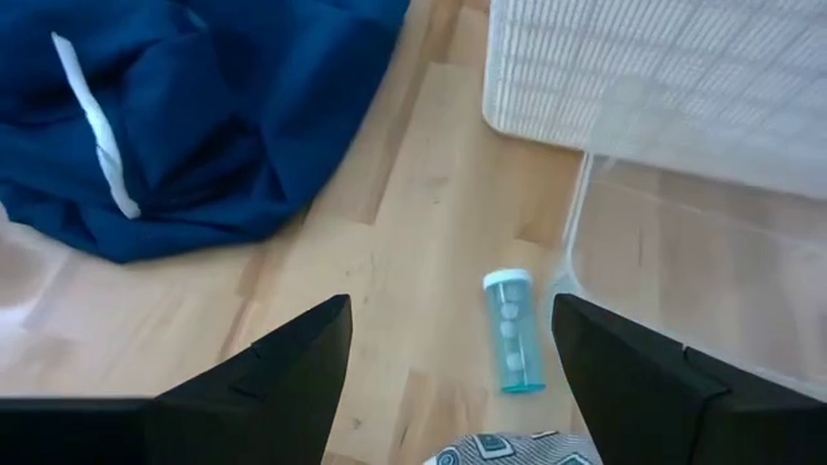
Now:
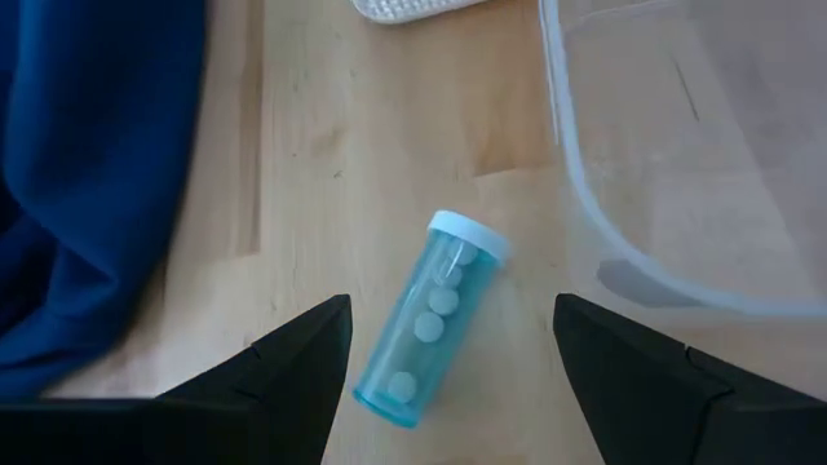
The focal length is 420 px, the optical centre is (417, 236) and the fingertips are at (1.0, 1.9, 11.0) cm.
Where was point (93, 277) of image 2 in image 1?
[278, 195]
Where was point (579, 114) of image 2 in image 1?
[581, 230]
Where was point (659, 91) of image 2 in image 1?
[626, 238]
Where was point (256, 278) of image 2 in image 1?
[365, 239]
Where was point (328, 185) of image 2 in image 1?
[429, 206]
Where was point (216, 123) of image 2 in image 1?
[369, 137]
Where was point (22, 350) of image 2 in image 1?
[221, 218]
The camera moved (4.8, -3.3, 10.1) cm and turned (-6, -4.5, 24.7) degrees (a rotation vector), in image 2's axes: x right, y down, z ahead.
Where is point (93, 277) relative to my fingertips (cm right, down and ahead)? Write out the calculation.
Same point in image 1: (278, 195)
Lens distortion: small
Without the rotation = (278, 195) rotated by (6, 4.5, -24.7) degrees = (298, 207)
Parallax in x = 298 - 93 = 205 px
Pixels from centre = 298 - 417 = -119 px
Depth = (focal length × move right - pixels from centre × move ahead) / parallax = (420 × 4.8 - (-119) × 10.1) / 205 = (2016 - (-1201.9)) / 205 = 3217.9 / 205 = 15.7 cm
Right of the camera ≈ -12.3 cm
Down from the camera ≈ 1.5 cm
From the fingertips = (right, down, depth) - fingertips = (-12.3, 1.5, 15.7) - (1.0, 1.9, 11.0) = (-13.3, -0.4, 4.7) cm
Between the fingers? no
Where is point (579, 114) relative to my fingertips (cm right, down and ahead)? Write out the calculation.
Same point in image 1: (581, 230)
Lens distortion: small
Without the rotation = (581, 230) rotated by (6, 4.5, -24.7) degrees = (594, 107)
Parallax in x = 594 - 579 = 15 px
Pixels from centre = 594 - 417 = 177 px
Depth = (focal length × move right - pixels from centre × move ahead) / parallax = (420 × 4.8 - 177 × 10.1) / 15 = (2016 - 1787.7) / 15 = 228.3 / 15 = 15.2 cm
Right of the camera = (x - centre x) × depth / focal length = (579 - 417) × 15.2 / 420 = 5.9 cm
Down from the camera = (y - centre y) × depth / focal length = (114 - 236) × 15.2 / 420 = -4.4 cm
From the fingertips = (right, down, depth) - fingertips = (5.9, -4.4, 15.2) - (1.0, 1.9, 11.0) = (4.9, -6.3, 4.2) cm
Between the fingers? no
